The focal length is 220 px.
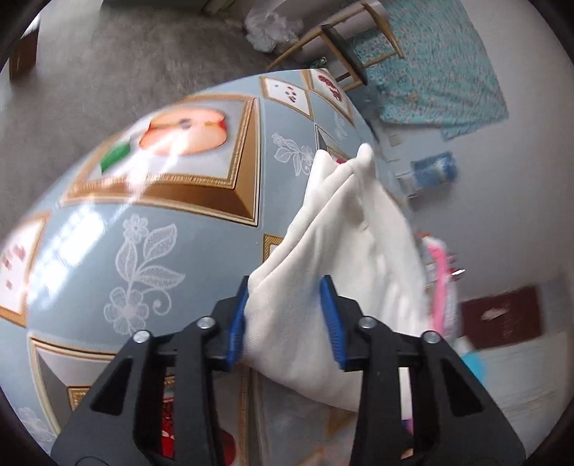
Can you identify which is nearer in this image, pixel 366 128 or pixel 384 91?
pixel 366 128

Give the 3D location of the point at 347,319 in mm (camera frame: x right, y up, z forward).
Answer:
(24, -38, 83)

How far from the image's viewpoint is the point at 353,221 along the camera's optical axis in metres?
0.183

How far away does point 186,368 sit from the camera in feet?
0.171

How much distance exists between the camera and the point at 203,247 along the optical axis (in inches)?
4.35

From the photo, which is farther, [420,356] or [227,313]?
[227,313]

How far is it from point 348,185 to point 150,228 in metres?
0.151

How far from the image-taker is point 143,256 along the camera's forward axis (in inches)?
3.40

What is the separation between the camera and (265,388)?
108 millimetres

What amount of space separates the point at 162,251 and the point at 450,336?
1.035 m

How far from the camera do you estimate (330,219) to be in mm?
156

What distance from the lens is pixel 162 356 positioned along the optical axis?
0.061m

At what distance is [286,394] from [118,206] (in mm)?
151

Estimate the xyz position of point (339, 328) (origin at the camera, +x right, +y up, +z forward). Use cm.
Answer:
(2.0, -4.0, 8.0)

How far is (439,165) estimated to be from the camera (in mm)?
1409

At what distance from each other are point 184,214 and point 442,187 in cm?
219.2

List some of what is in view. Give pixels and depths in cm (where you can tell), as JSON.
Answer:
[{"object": "wooden chair", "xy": [344, 39]}, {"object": "blue fruit-print cloth", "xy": [172, 229], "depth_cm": 10.0}, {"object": "folded cream garment", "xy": [344, 251], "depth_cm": 16.5}]

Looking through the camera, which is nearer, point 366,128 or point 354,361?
point 354,361
